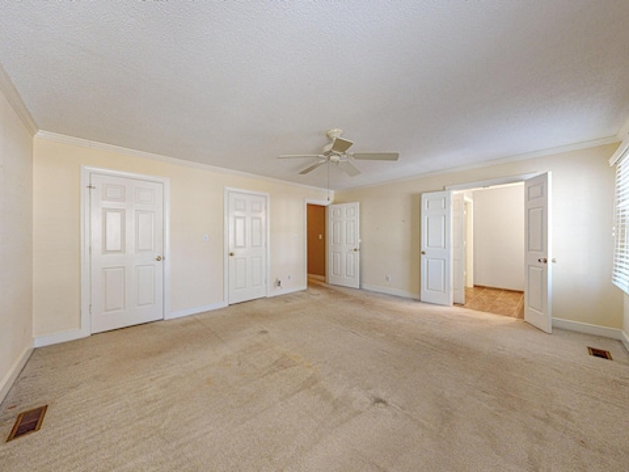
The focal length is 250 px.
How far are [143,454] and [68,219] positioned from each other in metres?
2.82

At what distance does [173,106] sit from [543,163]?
482cm

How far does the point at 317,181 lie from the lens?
551 cm

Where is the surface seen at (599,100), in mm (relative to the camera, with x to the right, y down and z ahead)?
(2500, -1221, 2618)

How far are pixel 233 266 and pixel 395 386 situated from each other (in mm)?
3220

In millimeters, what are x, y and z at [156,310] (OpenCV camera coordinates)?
(-2368, 1085, 3468)

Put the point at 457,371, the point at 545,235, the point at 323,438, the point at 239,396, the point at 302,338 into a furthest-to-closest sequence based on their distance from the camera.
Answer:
the point at 545,235, the point at 302,338, the point at 457,371, the point at 239,396, the point at 323,438

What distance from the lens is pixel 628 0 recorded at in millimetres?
1524

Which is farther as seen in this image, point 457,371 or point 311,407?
point 457,371

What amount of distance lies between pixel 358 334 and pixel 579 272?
3.05 meters

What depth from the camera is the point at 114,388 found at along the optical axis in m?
1.92

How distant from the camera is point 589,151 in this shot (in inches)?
146

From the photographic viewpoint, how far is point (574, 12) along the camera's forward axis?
1574 mm

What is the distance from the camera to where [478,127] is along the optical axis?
3.04m

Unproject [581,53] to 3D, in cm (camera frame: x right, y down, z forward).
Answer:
(173, -122, 192)

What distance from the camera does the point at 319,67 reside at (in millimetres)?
1828

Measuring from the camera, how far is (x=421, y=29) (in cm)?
157

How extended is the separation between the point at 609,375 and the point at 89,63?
4.95 meters

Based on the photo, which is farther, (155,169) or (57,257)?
(155,169)

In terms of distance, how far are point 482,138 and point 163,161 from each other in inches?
169

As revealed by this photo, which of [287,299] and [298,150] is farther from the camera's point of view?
[287,299]

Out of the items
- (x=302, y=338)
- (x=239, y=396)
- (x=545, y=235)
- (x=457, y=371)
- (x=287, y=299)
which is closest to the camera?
(x=239, y=396)

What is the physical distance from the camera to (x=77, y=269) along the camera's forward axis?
110 inches
